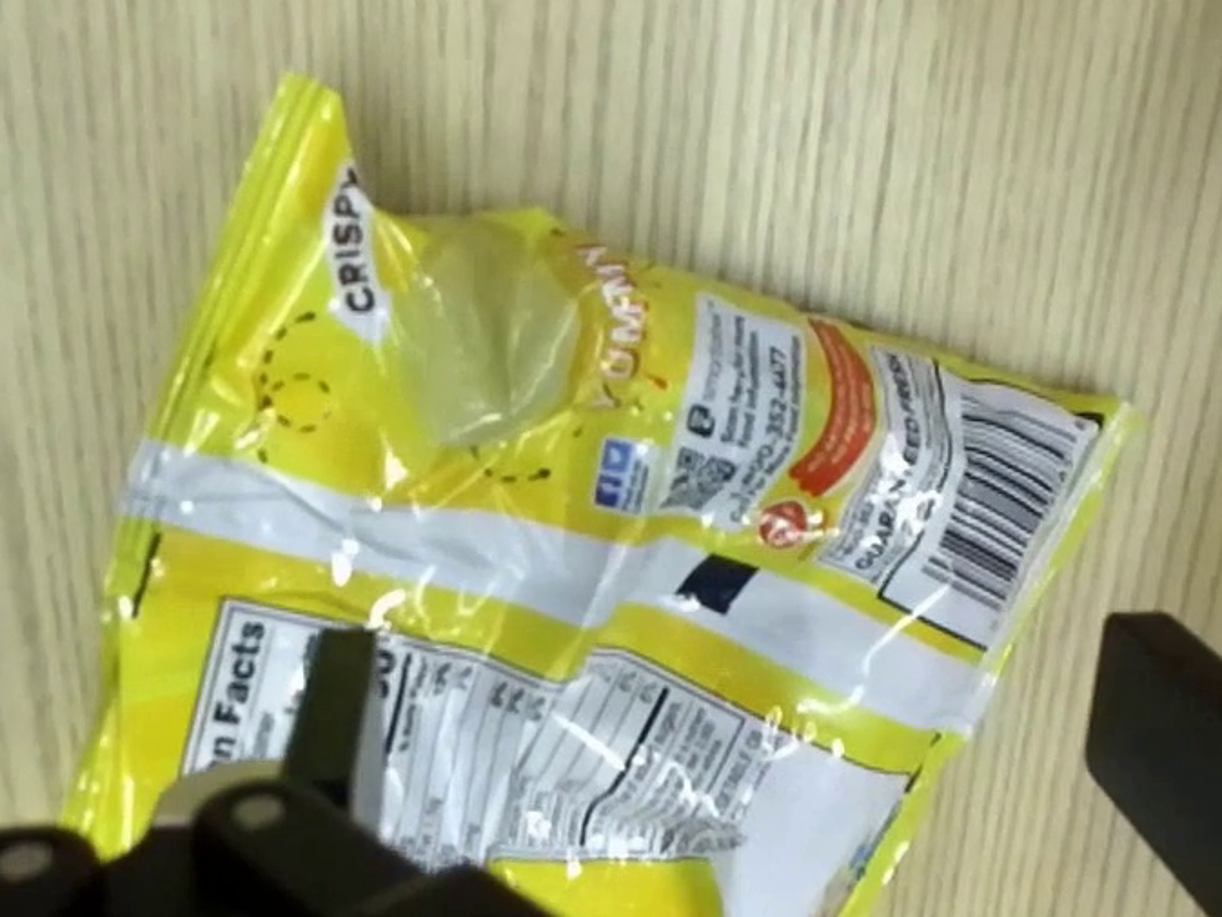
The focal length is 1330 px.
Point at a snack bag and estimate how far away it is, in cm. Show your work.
Position in the image: (690, 518)
Edge pixels: (143, 442), (945, 760)
Size in the image = sqrt((945 - 143)**2 + (760 - 442)**2) = 863 px
Actual size ~ 13.9 cm
Distance = focal length * actual size / size in the image = 1330 * 13.9 / 863 = 21.4 cm
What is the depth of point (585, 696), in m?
0.20
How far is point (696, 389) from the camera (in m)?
0.20
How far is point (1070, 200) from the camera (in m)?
0.22
